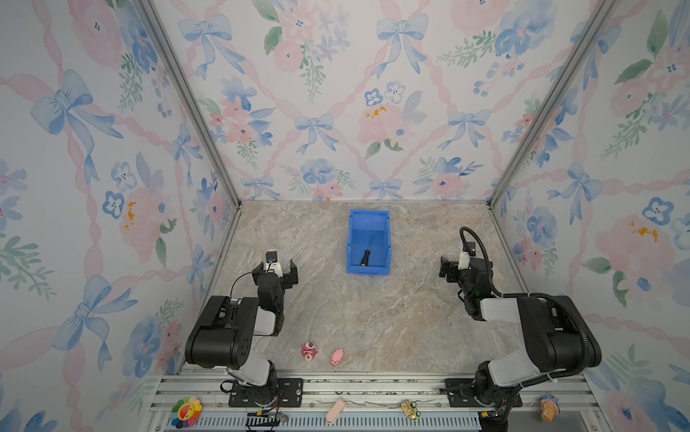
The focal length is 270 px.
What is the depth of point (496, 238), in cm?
110.2
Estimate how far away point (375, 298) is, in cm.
94.0
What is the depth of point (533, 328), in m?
0.481
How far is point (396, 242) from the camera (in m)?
1.091
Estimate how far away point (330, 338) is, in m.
0.852
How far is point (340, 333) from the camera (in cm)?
86.2
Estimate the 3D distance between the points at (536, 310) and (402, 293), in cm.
48.8
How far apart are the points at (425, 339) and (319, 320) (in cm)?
34.6
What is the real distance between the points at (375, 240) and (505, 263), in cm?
50.6
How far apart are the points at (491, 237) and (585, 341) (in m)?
0.715
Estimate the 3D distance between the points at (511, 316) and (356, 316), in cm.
46.7
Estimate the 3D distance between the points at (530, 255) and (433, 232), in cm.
36.1
